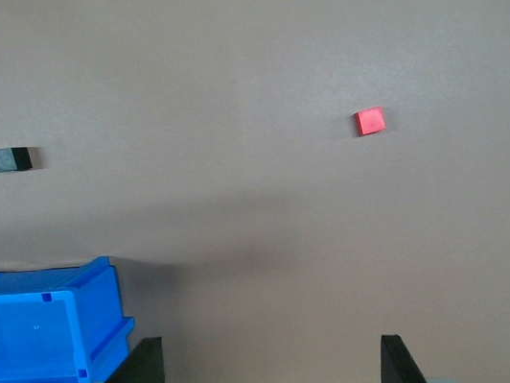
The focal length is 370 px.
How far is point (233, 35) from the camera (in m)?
0.566
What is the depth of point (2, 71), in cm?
58.6
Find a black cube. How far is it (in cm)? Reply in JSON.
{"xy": [12, 158], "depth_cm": 57.0}
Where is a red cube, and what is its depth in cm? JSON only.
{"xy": [369, 120], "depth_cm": 56.2}
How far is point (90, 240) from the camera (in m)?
0.637
